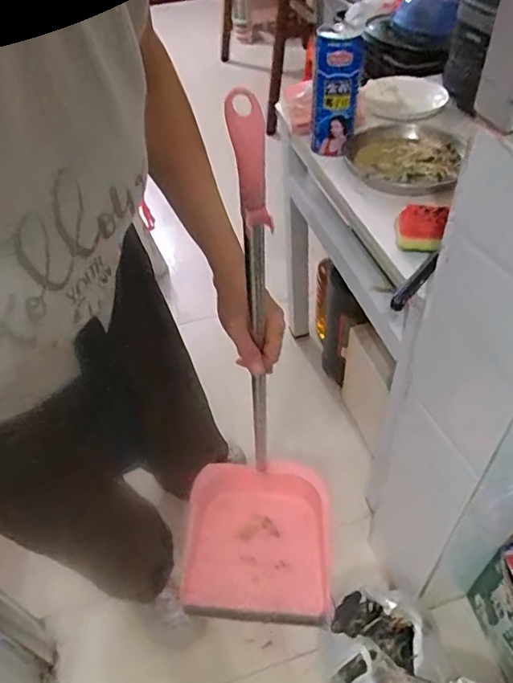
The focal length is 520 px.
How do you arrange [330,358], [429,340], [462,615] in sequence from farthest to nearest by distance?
1. [330,358]
2. [462,615]
3. [429,340]

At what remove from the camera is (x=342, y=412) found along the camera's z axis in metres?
1.43

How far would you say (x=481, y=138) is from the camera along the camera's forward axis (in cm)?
49.9

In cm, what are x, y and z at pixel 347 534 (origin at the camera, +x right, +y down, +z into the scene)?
(21.8, 46.1, 124.9)

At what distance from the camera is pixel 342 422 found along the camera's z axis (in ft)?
4.62

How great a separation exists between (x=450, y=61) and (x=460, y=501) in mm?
844

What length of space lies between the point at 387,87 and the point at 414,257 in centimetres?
49.4

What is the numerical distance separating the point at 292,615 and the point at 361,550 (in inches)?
15.78

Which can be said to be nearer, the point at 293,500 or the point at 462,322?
the point at 462,322

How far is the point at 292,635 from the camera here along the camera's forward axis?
1.05 metres

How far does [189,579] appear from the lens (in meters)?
0.91

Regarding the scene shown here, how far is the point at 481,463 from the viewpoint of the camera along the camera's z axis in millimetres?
675

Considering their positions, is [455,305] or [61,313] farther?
[455,305]

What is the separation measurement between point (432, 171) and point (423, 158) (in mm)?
37

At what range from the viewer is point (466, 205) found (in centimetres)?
54.7

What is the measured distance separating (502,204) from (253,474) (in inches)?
27.10

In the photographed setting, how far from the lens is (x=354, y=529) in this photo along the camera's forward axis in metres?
1.24

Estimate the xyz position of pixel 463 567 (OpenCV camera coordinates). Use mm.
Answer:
(405, 443, 1026)

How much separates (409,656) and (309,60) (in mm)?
2361

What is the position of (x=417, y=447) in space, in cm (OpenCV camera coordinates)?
(25.5, 16.9, 83.0)

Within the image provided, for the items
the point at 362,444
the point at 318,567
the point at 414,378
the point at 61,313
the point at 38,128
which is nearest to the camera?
the point at 38,128

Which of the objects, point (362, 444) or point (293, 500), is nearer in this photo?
point (293, 500)

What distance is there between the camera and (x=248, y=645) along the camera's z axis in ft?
3.44
